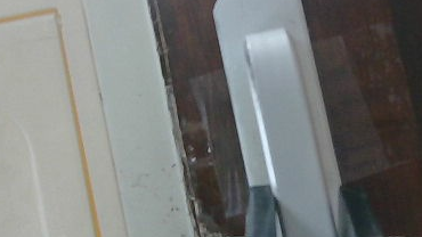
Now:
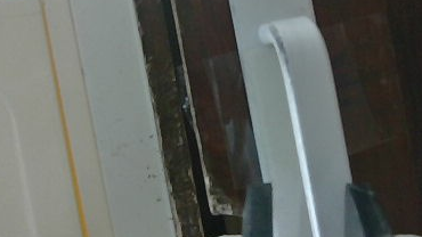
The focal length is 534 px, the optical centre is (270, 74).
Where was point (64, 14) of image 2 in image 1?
[81, 36]
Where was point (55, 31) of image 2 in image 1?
[72, 55]
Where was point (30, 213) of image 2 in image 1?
out of view
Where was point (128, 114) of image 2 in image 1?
[148, 141]
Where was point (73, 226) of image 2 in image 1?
out of view
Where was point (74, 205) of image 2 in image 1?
out of view
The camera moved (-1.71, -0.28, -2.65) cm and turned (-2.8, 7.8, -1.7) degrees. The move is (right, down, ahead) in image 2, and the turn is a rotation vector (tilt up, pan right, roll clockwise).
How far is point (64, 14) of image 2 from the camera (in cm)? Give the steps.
Same point in image 1: (81, 36)
Lens distortion: small
Corrected for the turn = (81, 36) rotated by (2.8, -7.8, 1.7) degrees = (-5, -1)
Parallax in x = -5 - 64 = -69 px
Pixels from centre = -5 - 270 = -275 px
Depth = (focal length × move right - pixels from centre × move ahead) / parallax = (534 × (-1.71) - (-275) × (-2.65)) / (-69) = (-913.14 - 728.75) / (-69) = -1641.89 / (-69) = 23.8 cm
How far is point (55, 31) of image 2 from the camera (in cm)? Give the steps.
Same point in image 1: (72, 55)
Lens distortion: small
Corrected for the turn = (72, 55) rotated by (2.8, -7.8, 1.7) degrees = (-15, 19)
Parallax in x = -15 - 55 = -70 px
Pixels from centre = -15 - 270 = -285 px
Depth = (focal length × move right - pixels from centre × move ahead) / parallax = (534 × (-1.71) - (-285) × (-2.65)) / (-70) = (-913.14 - 755.25) / (-70) = -1668.39 / (-70) = 23.8 cm
